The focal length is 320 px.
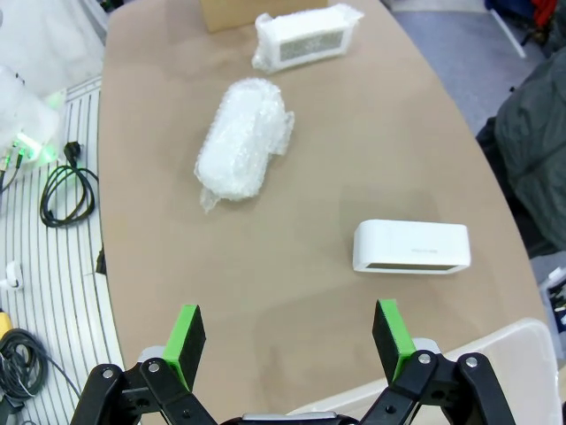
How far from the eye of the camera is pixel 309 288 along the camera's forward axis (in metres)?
0.392

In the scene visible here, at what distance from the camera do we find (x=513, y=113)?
0.489m

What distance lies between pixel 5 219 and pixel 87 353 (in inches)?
16.32

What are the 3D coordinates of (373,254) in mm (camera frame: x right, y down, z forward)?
(95, 38, 331)

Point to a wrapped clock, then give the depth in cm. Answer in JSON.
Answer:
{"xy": [305, 37], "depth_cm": 44.2}

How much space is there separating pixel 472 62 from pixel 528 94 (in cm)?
168.8

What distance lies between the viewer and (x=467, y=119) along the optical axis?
154.4 centimetres

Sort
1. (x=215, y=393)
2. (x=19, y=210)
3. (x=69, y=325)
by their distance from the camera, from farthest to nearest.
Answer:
(x=19, y=210), (x=69, y=325), (x=215, y=393)

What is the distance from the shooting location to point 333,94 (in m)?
0.484

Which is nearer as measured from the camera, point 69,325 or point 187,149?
point 187,149

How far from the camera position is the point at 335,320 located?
1.241 feet

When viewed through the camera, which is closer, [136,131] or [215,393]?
[215,393]

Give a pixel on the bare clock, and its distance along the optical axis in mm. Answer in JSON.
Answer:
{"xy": [411, 247], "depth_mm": 330}

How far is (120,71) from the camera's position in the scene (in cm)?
52.7

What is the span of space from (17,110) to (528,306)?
1035mm

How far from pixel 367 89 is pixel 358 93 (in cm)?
1.8

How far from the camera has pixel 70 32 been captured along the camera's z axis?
1226 millimetres

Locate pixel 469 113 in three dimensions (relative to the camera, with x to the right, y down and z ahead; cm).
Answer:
(105.3, -59.7, 155.6)

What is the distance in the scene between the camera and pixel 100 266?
1.712 feet
